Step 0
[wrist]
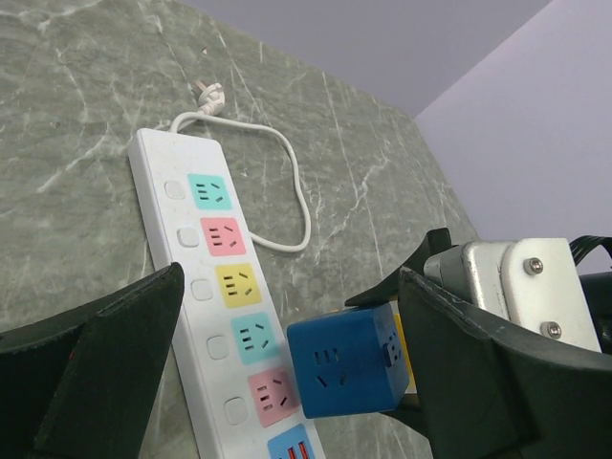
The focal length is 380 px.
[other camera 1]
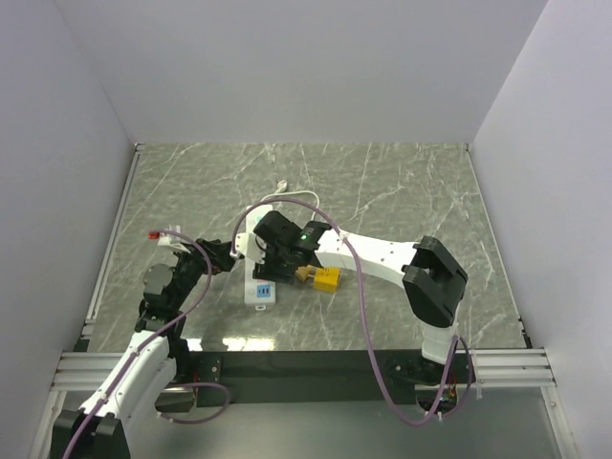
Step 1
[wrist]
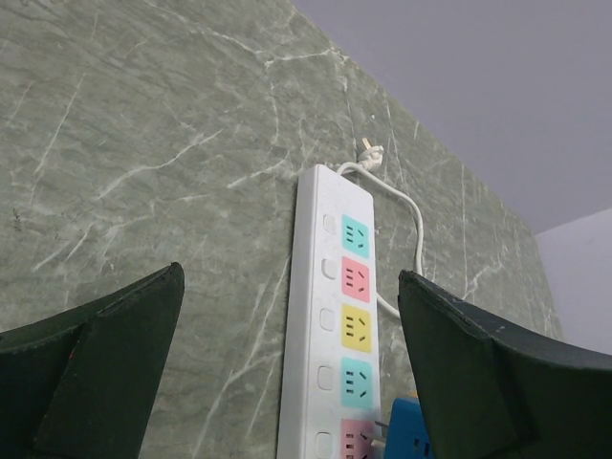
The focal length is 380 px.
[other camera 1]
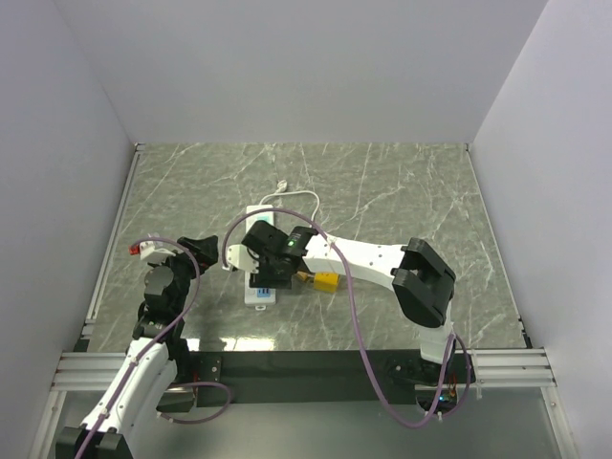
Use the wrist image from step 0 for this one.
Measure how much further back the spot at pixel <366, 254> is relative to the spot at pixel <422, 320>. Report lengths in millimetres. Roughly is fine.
The spot at pixel <366, 254> is 369 millimeters farther back.

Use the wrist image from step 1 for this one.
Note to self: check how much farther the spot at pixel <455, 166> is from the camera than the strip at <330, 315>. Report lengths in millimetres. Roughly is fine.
The spot at pixel <455, 166> is 411 millimeters farther back.

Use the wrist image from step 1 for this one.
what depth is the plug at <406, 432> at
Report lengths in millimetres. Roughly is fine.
About 226 millimeters.

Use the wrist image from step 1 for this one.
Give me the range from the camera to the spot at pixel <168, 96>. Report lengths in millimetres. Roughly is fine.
302 millimeters.

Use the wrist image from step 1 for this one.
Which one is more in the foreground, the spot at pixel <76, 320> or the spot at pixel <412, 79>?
The spot at pixel <76, 320> is closer to the camera.

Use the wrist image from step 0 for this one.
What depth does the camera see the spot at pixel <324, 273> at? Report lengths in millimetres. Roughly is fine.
Depth: 414 millimeters.

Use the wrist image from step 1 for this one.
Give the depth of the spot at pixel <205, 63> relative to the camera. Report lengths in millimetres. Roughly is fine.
It's about 346 millimeters away.

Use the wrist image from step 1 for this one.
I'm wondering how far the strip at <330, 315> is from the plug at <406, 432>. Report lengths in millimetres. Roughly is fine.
roughly 94 millimeters

